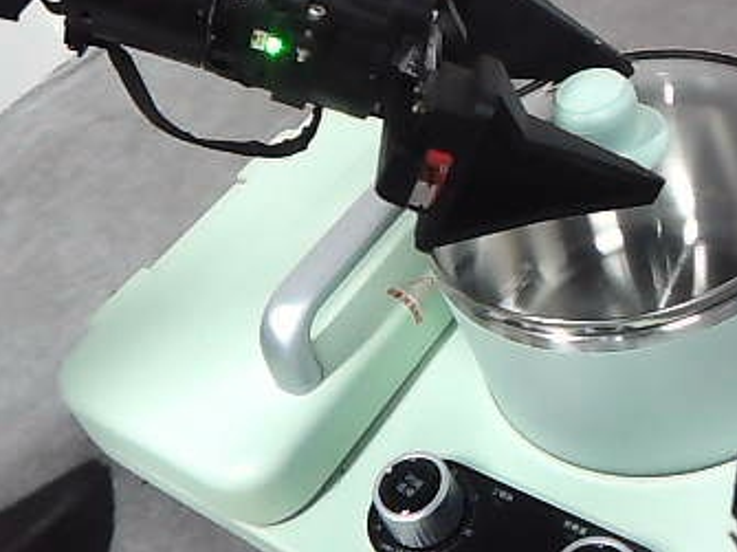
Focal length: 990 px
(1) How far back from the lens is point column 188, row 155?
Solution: 0.788 m
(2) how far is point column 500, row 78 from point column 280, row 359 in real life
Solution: 0.167 m
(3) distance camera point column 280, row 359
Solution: 0.431 m
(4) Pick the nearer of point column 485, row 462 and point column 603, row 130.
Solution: point column 603, row 130
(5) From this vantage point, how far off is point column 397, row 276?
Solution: 0.459 m
